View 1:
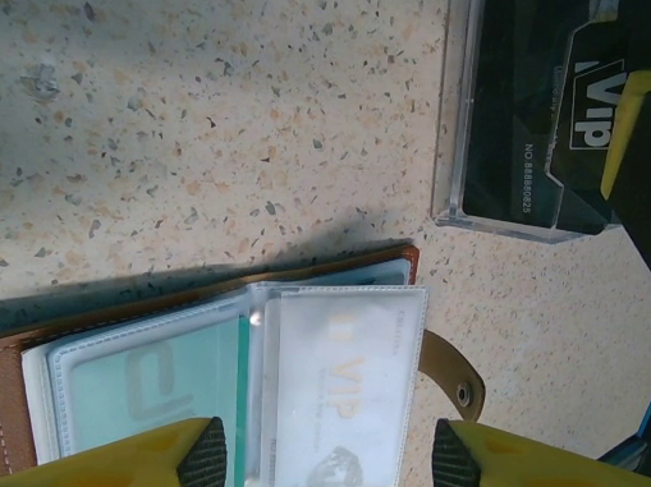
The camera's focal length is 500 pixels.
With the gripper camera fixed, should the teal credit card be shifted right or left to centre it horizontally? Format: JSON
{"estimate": "right"}
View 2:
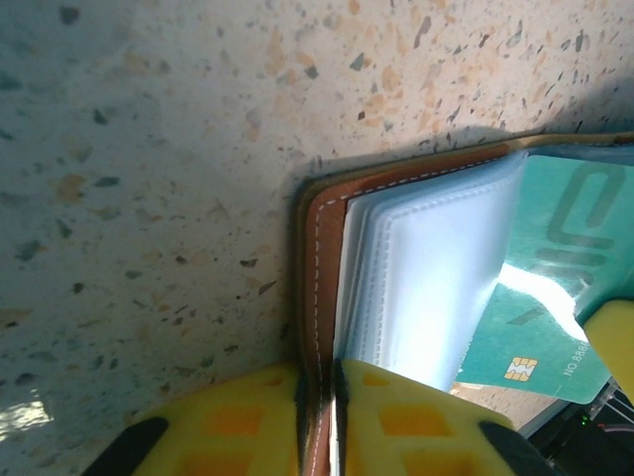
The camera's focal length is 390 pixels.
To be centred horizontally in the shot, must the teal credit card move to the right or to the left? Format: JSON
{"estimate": "left"}
